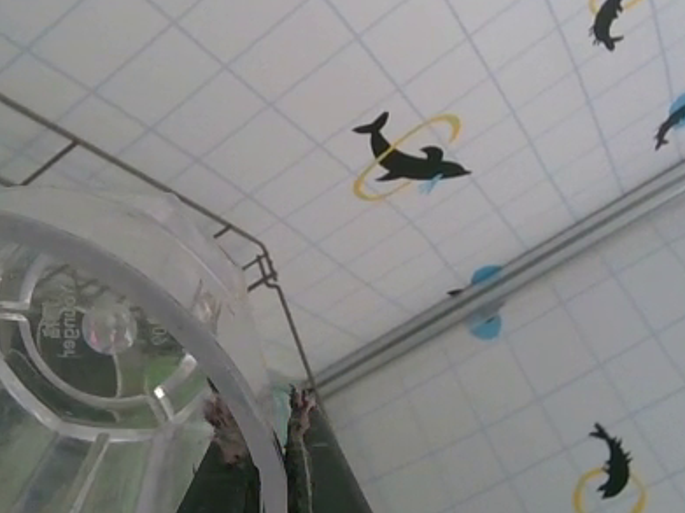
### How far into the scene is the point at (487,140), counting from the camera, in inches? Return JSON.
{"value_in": 29.0}

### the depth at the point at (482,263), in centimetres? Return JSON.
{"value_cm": 96.1}

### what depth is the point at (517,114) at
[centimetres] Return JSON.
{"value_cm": 71.9}

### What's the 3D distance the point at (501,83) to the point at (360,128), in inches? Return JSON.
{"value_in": 5.7}

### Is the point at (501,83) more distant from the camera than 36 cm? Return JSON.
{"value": true}

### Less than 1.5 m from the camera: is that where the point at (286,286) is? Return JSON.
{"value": true}

